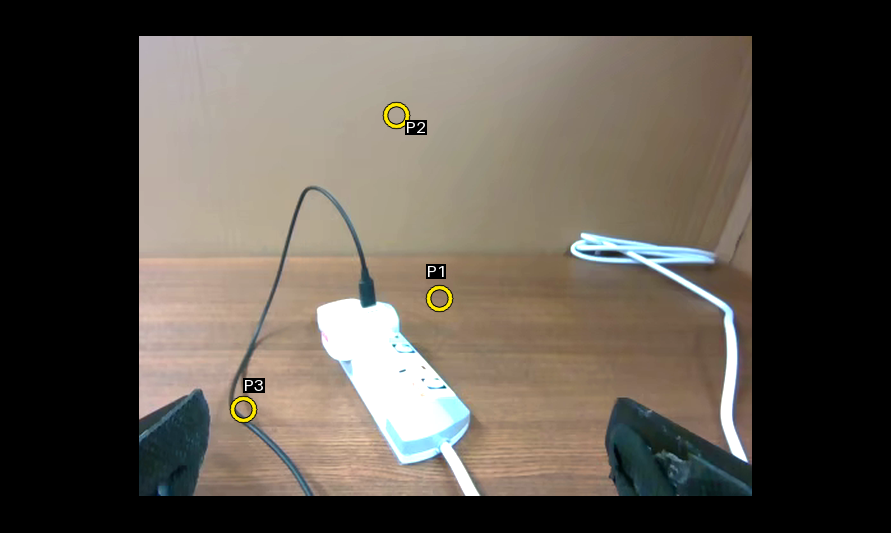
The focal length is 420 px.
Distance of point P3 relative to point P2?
0.415 m.
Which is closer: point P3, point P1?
Point P3.
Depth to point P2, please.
0.567 m.
